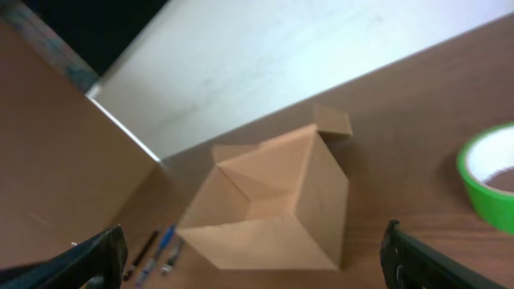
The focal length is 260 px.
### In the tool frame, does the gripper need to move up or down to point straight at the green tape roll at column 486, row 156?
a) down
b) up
a) down

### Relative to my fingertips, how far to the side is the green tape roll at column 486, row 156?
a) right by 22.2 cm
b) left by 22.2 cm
a) right by 22.2 cm

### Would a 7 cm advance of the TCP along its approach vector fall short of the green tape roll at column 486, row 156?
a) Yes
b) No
a) Yes

